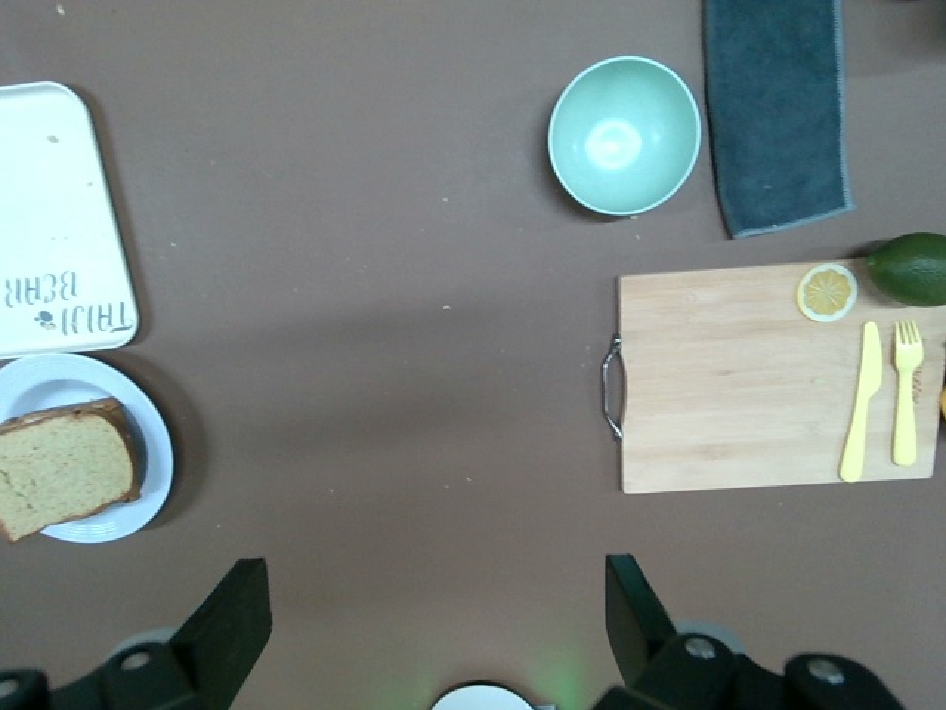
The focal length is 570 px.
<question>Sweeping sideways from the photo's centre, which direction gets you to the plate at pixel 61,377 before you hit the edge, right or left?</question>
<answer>Left.</answer>
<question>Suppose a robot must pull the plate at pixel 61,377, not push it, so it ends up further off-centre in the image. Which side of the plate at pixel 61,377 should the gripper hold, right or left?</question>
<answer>Left.</answer>
